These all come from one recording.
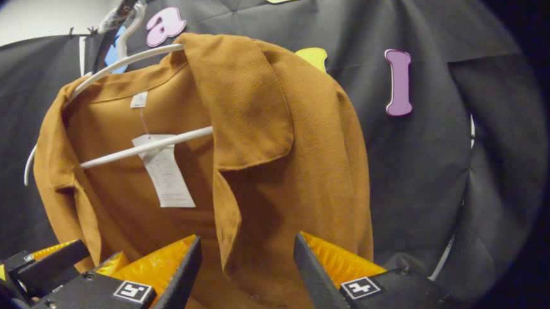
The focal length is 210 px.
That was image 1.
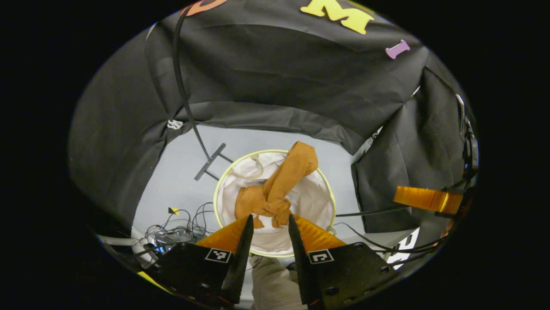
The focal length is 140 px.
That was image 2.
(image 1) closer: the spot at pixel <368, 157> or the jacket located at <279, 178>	The jacket located at <279, 178>.
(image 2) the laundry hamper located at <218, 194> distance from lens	36.6 cm.
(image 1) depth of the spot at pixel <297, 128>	14.0 cm.
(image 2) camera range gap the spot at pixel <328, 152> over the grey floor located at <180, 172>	34.5 cm.
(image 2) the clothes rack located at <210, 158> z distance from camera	75.6 cm.
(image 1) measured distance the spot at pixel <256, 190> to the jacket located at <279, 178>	2.2 cm.
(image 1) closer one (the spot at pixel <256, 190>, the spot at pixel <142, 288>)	The spot at pixel <142, 288>.
